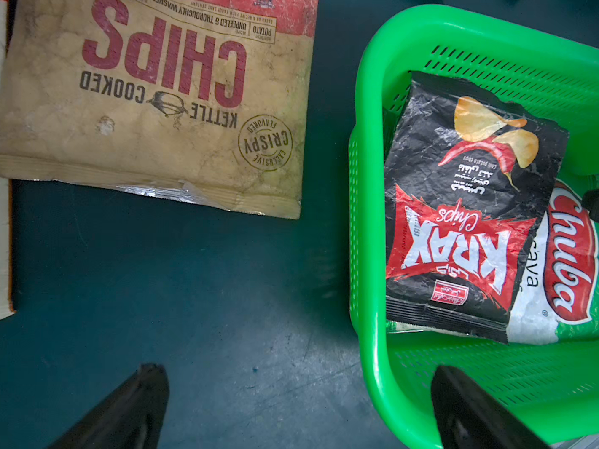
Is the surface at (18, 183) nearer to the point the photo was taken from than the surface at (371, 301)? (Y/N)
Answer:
N
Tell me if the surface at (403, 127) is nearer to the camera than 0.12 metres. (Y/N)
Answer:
N
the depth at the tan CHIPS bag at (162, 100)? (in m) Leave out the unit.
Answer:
0.208
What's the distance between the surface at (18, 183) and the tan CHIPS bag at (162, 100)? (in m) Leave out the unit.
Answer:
0.109
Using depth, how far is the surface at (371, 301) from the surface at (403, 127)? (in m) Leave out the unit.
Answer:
0.134
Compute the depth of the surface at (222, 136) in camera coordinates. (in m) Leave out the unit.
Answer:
0.219
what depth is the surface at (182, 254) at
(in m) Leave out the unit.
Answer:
0.217
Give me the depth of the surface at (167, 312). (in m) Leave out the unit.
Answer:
0.211
